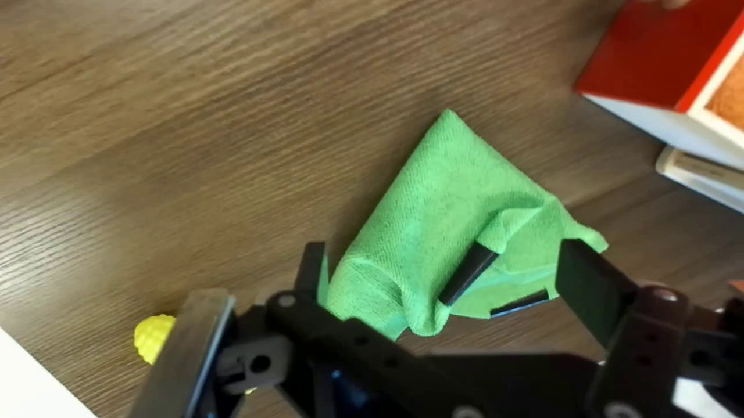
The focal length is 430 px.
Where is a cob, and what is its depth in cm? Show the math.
Pixel: (152, 338)
Endpoints: (139, 355), (160, 314)
Apparent size = √((160 - 139)² + (355 - 314)²) = 46 px
Actual size ≈ 2.9 cm
Depth = focal length · actual size / apparent size = 430 · 2.9 / 46 = 27.1 cm
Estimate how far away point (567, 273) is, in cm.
15.4
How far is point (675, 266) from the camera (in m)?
0.349
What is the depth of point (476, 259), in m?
0.299
